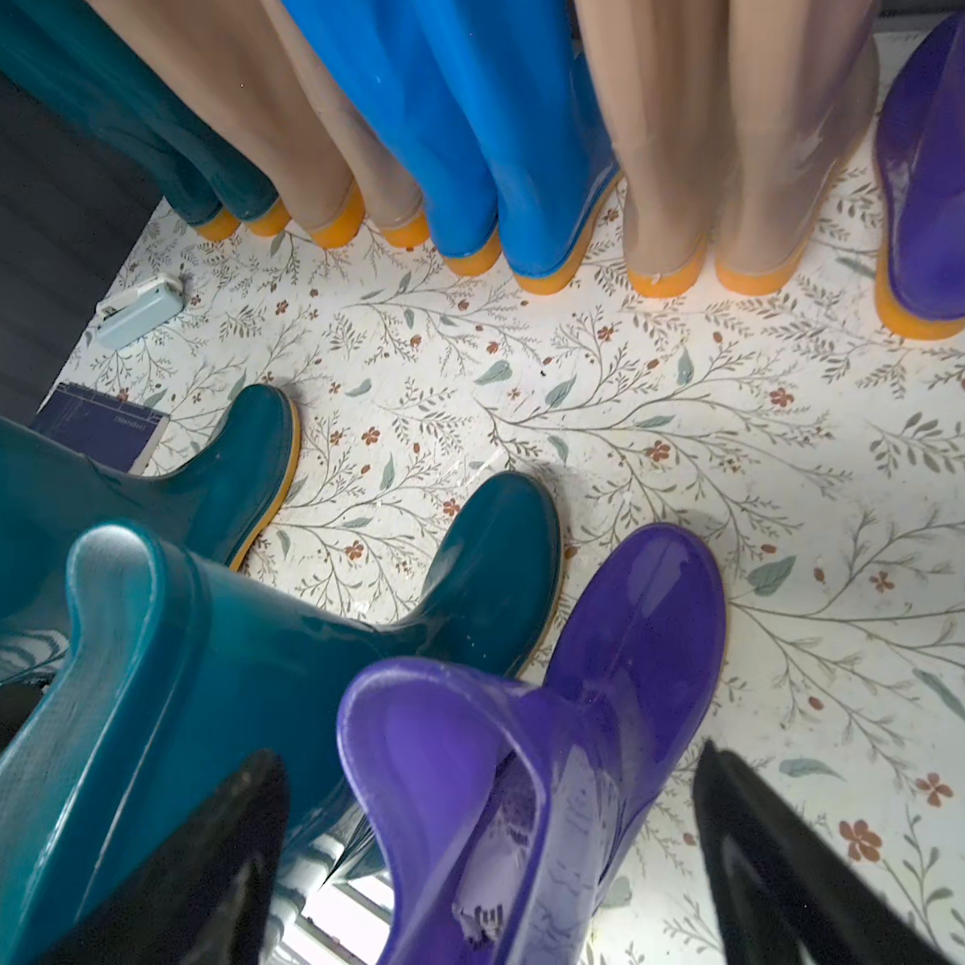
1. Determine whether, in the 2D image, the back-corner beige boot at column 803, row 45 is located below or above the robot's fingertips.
The back-corner beige boot at column 803, row 45 appears above the robot's fingertips in the 2D image.
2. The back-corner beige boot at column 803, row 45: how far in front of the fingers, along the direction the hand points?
The back-corner beige boot at column 803, row 45: 234 mm.
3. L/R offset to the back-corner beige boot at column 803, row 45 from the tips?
My estimate is 135 mm to the right.
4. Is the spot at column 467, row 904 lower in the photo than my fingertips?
Yes.
